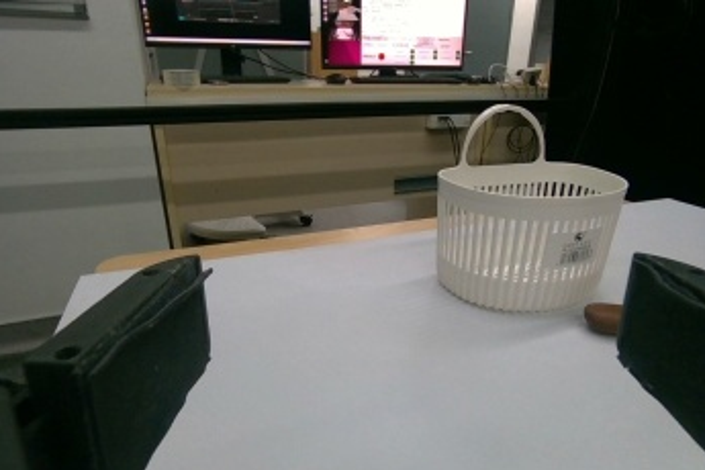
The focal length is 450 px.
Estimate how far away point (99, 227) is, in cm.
130.8
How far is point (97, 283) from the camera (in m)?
0.404
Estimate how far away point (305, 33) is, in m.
1.717
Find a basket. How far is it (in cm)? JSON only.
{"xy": [528, 215], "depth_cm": 32.5}
